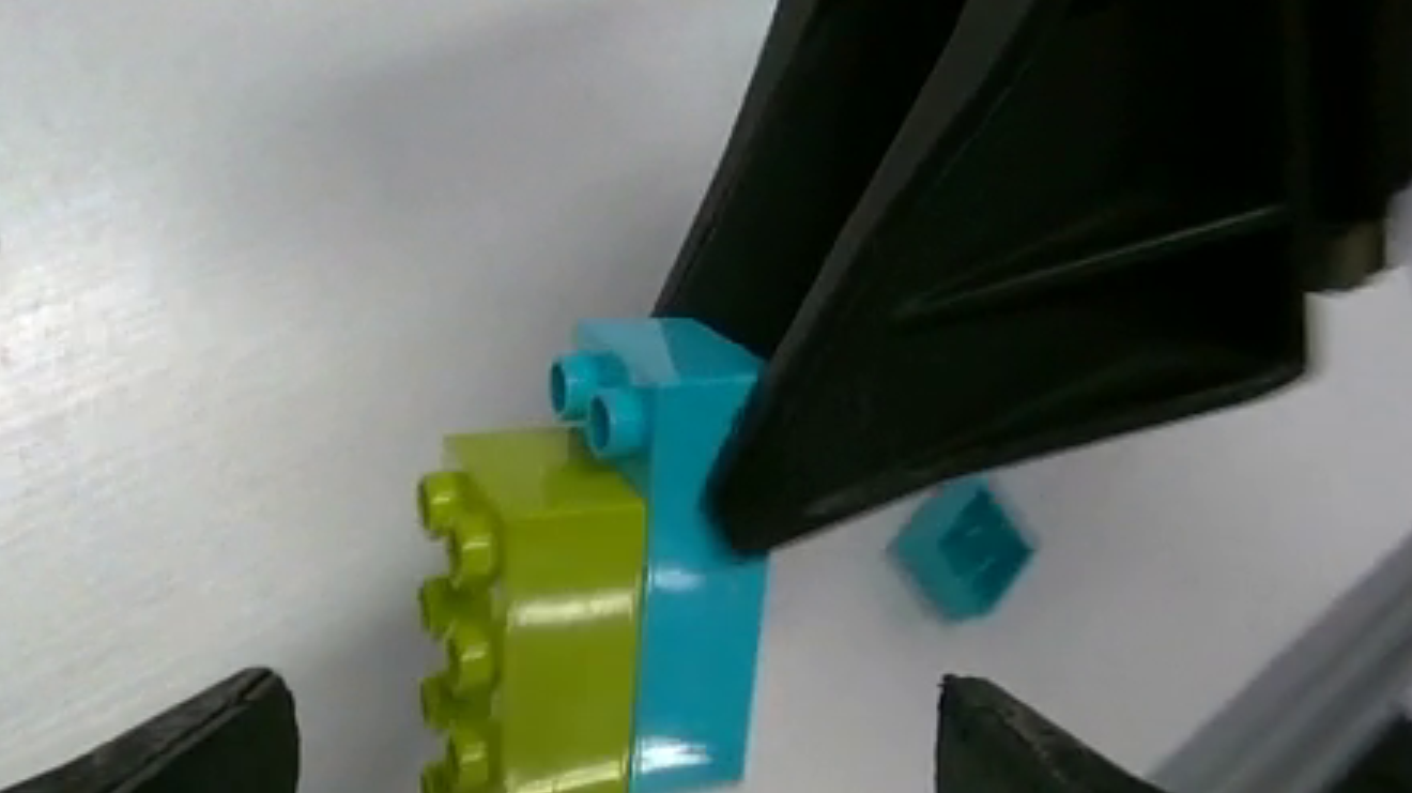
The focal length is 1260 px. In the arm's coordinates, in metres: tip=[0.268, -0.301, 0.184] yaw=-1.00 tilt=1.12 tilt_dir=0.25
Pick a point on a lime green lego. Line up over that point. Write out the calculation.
Lime green lego: at (534, 605)
Where the gripper would land: (532, 707)
Offset right in the picture ≈ -0.004 m
Offset up in the picture ≈ 0.013 m
Picture right, in the arm's axes = (cos(yaw), sin(yaw)) = (cos(-1.00), sin(-1.00)) = (0.540, -0.841)
Picture up, in the arm's axes = (-sin(yaw), cos(yaw)) = (0.841, 0.540)
Move = offset right × picture right + offset up × picture up = -0.004 × (0.540, -0.841) + 0.013 × (0.841, 0.540) = (0.009, 0.010) m
Target = tip + move = (0.268, -0.301) + (0.009, 0.010) = (0.277, -0.291) m
Length of the move = √(0.009² + 0.010²) = 0.013 m
Lined up before moving (within 0.02 m)? 0.013 < 0.02, so yes
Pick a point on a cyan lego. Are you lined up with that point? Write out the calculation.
Cyan lego: at (656, 390)
Where the gripper would land: (532, 707)
Offset right in the picture ≈ 0.007 m
Offset up in the picture ≈ 0.040 m
Picture right, in the arm's axes = (cos(yaw), sin(yaw)) = (cos(-1.00), sin(-1.00)) = (0.540, -0.841)
Picture up, in the arm's axes = (-sin(yaw), cos(yaw)) = (0.841, 0.540)
Move = offset right × picture right + offset up × picture up = 0.007 × (0.540, -0.841) + 0.040 × (0.841, 0.540) = (0.037, 0.016) m
Target = tip + move = (0.268, -0.301) + (0.037, 0.016) = (0.305, -0.285) m
Length of the move = √(0.037² + 0.016²) = 0.040 m
Lined up (within 0.02 m)? 0.040 ≥ 0.02, so no
